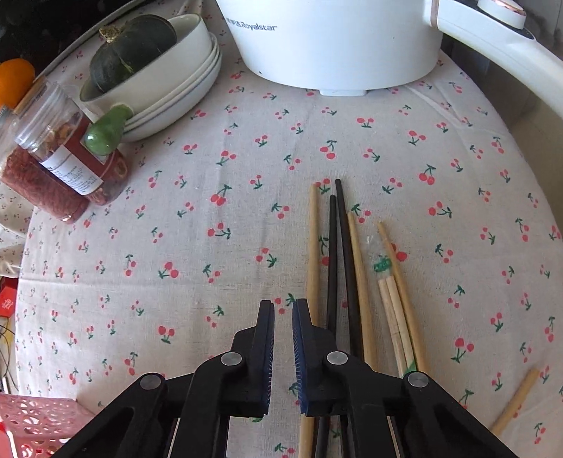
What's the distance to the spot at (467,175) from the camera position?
approximately 6.1 in

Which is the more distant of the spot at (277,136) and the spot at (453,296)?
the spot at (277,136)

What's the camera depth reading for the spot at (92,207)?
approximately 8.6 in

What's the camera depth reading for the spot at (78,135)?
approximately 5.9 in

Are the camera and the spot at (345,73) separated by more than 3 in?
yep

